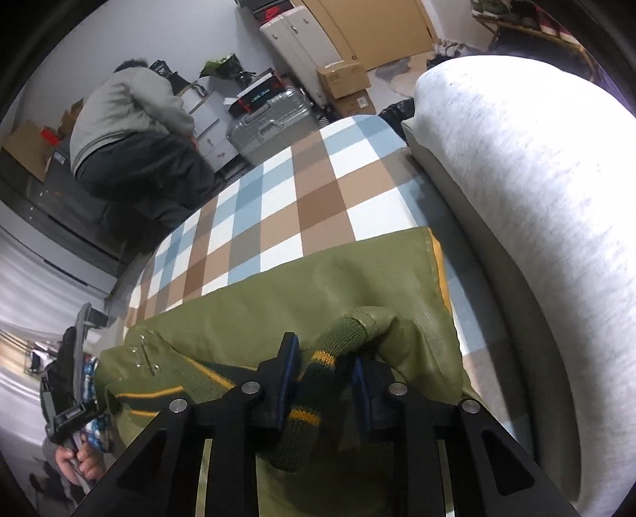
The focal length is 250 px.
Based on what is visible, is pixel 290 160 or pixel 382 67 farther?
pixel 382 67

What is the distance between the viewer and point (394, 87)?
1067 mm

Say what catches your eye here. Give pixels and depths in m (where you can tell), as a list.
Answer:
- large grey-white cushion (537, 199)
- jacket (318, 286)
- silver suitcase (266, 123): 1.079 m
- person (130, 132)

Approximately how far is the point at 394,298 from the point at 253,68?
1.804 metres

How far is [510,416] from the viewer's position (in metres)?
0.100

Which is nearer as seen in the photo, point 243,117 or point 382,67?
point 243,117

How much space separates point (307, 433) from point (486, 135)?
153mm

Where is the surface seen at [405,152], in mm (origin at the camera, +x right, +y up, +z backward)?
(96, 140, -249)

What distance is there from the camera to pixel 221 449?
0.153ft

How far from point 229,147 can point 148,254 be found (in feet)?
3.940

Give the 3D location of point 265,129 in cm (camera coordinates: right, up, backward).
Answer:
(-29.8, 75.5, -110.7)

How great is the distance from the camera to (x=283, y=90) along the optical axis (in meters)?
0.970

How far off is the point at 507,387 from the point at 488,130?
0.489 ft

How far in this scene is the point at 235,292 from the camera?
22.1 cm

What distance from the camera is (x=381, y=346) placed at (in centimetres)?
12.0

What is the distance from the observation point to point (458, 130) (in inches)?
4.32

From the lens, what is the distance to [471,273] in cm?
15.5

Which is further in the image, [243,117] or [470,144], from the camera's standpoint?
[243,117]
